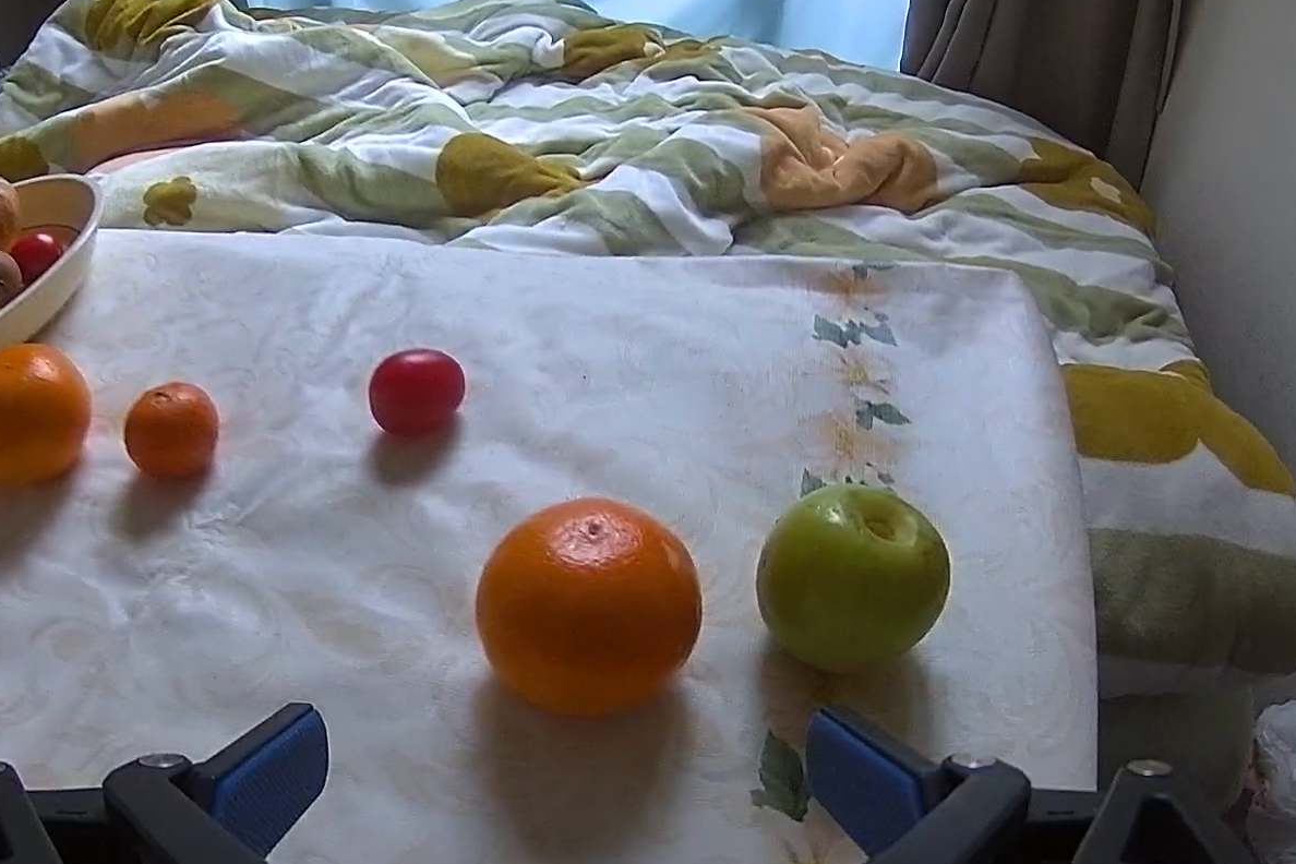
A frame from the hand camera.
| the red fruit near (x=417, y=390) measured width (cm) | 3.3 |
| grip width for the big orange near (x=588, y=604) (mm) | 57 |
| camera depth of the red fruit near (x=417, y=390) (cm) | 26.7 |
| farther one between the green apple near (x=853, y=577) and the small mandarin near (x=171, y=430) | small mandarin |
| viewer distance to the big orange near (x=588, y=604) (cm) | 18.9 |
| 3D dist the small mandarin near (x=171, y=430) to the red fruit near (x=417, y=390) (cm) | 8.7 |
